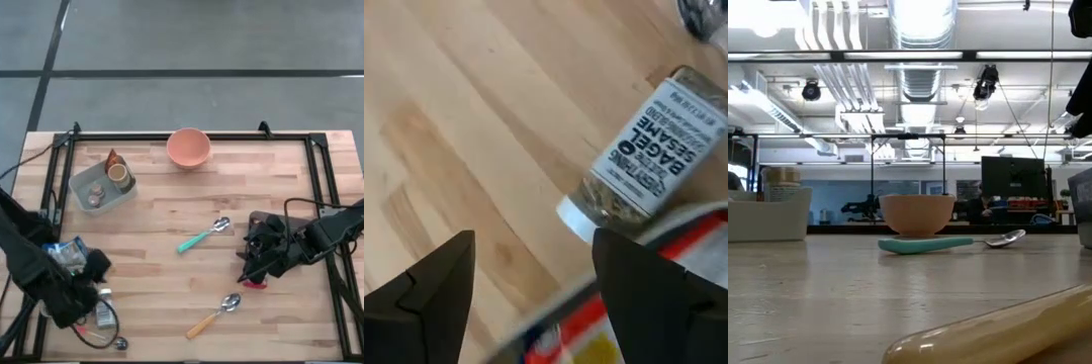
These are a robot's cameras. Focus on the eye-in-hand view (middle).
(1) Please check if the spice jar at (652, 154)'s width goes beyond 30 mm. (Y/N)
Solution: Y.
(2) How long do you think the spice jar at (652, 154) is?
Solution: Approx. 107 mm.
